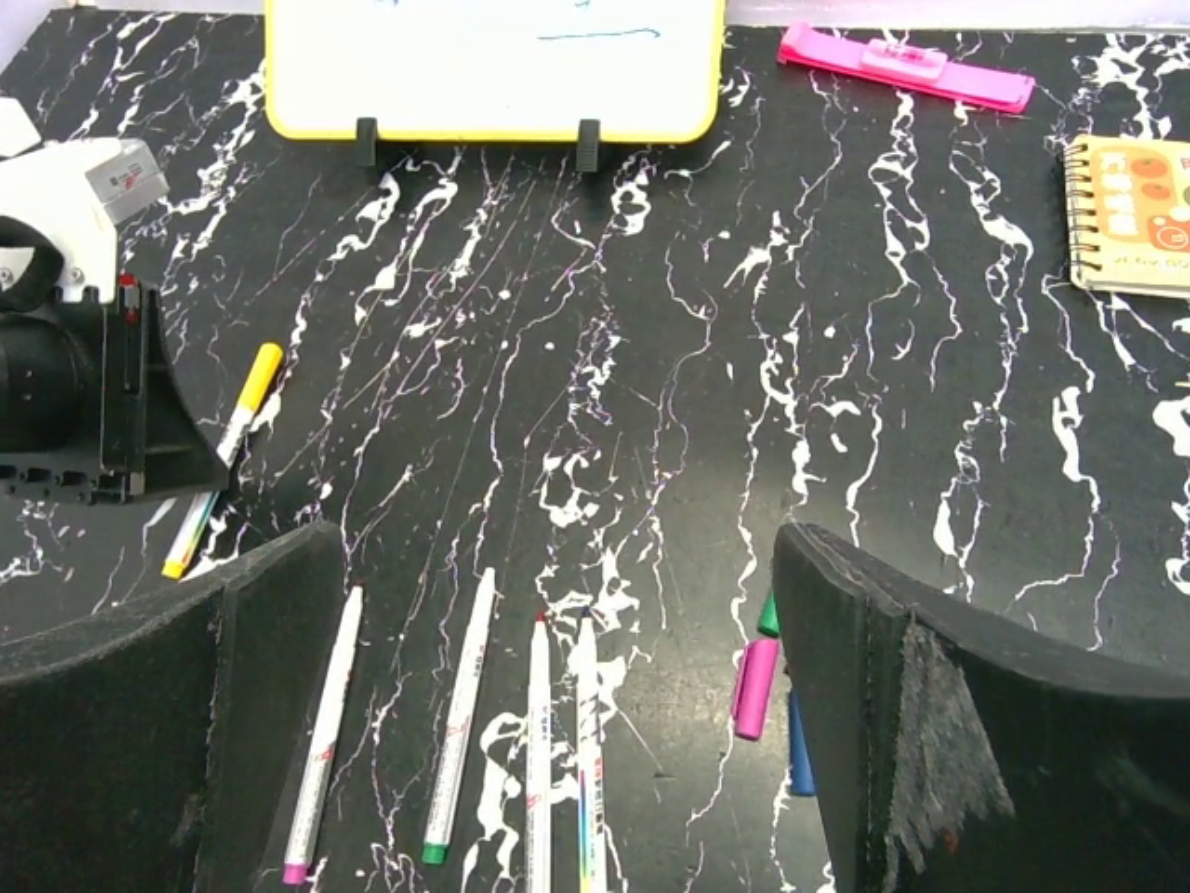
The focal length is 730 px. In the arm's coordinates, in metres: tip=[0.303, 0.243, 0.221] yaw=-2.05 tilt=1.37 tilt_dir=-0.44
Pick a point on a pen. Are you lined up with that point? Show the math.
Pen: pixel (304, 836)
Where the gripper would land if lowered straight down: (647, 699)
Offset right in the picture ~ -0.149 m
Offset up in the picture ~ -0.054 m
Picture right, in the arm's axes = (cos(yaw), sin(yaw)) = (cos(-2.05), sin(-2.05)) = (-0.461, -0.887)
Picture up, in the arm's axes = (-sin(yaw), cos(yaw)) = (0.887, -0.461)
Move = offset right * picture right + offset up * picture up = -0.149 * (-0.461, -0.887) + (-0.054) * (0.887, -0.461) = (0.021, 0.157) m
New position = tip + move = (0.303, 0.243) + (0.021, 0.157) = (0.324, 0.400) m
Length of the move = sqrt(0.021**2 + 0.157**2) = 0.158 m
Lined up (within 0.02 m)? 0.158 >= 0.02, so no
